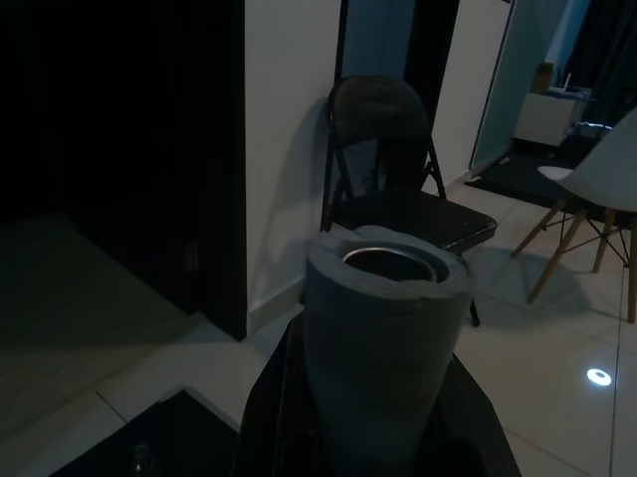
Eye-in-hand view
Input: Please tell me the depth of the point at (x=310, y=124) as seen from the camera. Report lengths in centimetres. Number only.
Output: 118.9
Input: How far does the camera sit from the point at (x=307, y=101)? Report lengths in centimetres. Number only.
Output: 113.6
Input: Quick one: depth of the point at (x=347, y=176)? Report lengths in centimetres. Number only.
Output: 114.2
